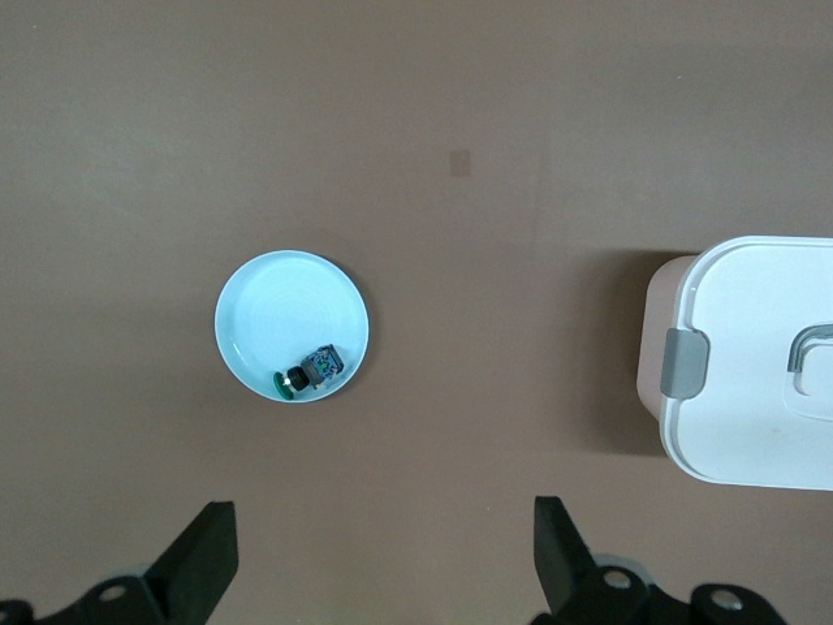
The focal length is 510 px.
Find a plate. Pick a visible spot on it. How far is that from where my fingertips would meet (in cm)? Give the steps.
Where the fingertips would meet: at (388, 508), depth ≈ 16.4 cm
Plate: at (288, 305), depth ≈ 61.3 cm
Ahead = object depth - fingertip depth = 61.3 - 16.4 = 44.9 cm
Right of the fingertips ≈ -15.0 cm
Down from the fingertips ≈ -7.8 cm
Distance = √(ahead² + right² + down²) = √(44.9² + (-15.0)² + (-7.8)²) = 48.0 cm
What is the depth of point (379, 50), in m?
0.570
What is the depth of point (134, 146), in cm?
59.3
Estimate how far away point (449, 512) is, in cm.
65.4
